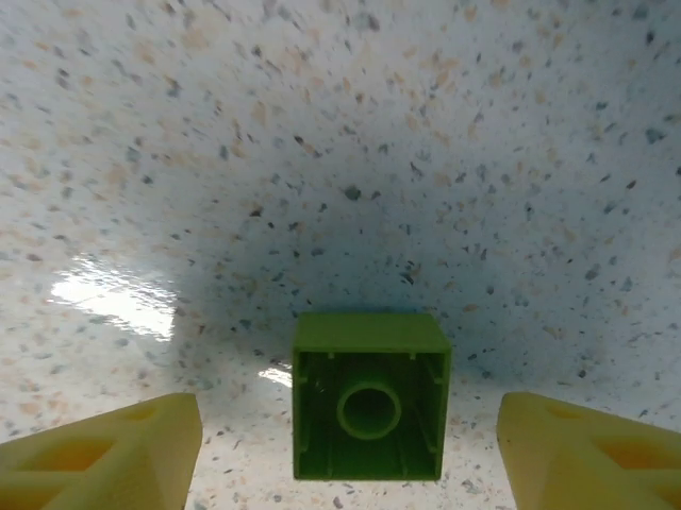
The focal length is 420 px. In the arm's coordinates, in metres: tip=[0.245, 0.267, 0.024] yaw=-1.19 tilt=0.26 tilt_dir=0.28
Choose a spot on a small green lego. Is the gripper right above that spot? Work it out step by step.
Small green lego: pixel (369, 410)
Going straight down, the gripper lands at: (348, 413)
Error right in the image ≈ 0.004 m
Error up in the image ≈ 0.002 m
Image right, in the arm's axes = (cos(yaw), sin(yaw)) = (cos(-1.19), sin(-1.19)) = (0.372, -0.928)
Image up, in the arm's axes = (-sin(yaw), cos(yaw)) = (0.928, 0.372)
Move = error right × image right + error up × image up = 0.004 × (0.372, -0.928) + 0.002 × (0.928, 0.372) = (0.003, -0.003) m
Goal = tip + move = (0.245, 0.267) + (0.003, -0.003) = (0.248, 0.264) m
Length of the move = √(0.003² + (-0.003)²) = 0.004 m
Lined up (within 0.02 m)? 0.004 < 0.02, so yes
